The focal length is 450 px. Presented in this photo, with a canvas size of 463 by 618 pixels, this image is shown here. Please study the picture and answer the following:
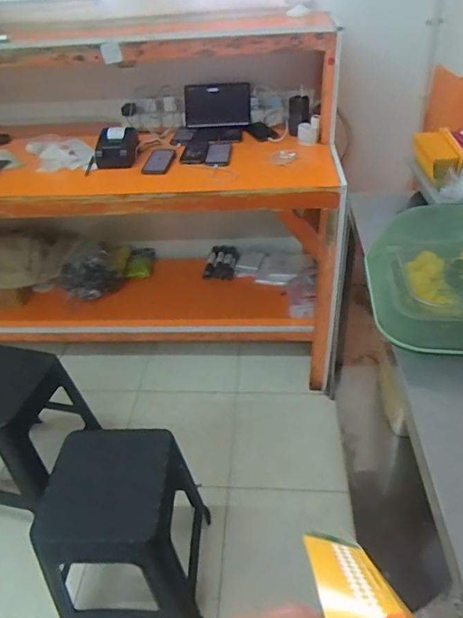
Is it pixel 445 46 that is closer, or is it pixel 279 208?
pixel 279 208

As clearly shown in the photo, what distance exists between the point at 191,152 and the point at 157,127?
0.30 m

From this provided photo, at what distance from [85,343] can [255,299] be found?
2.486 ft

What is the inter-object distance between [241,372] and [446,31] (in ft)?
4.74

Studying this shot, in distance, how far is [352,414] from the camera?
5.111 ft

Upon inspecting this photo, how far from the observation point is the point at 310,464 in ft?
4.76

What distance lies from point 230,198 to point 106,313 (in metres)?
0.86

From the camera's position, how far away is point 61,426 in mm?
1797

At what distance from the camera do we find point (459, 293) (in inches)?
34.07

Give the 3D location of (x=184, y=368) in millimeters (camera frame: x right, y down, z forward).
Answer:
(-194, 248, 1904)

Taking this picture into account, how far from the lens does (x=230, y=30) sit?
1530 mm

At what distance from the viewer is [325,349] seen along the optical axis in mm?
1588

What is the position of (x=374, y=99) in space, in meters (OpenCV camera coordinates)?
(0.557, -0.816, 1.729)

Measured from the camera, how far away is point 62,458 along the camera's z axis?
105.8cm

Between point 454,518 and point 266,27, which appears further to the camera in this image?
point 266,27

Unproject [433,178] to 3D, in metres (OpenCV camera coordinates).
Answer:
(0.463, -0.299, 1.023)

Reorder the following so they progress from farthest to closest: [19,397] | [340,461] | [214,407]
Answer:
[214,407]
[340,461]
[19,397]

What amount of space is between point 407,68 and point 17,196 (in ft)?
4.73

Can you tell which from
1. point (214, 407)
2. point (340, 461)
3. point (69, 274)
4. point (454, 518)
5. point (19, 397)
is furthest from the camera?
point (69, 274)

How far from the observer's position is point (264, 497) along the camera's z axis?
55.82 inches

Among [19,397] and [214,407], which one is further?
[214,407]

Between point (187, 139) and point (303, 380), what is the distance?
1015mm

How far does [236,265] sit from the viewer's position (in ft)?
6.67
